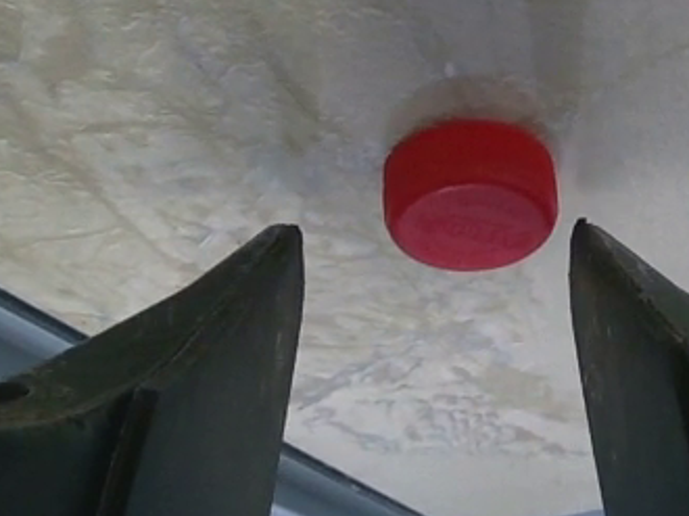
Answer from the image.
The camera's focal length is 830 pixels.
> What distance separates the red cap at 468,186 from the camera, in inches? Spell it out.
Six inches
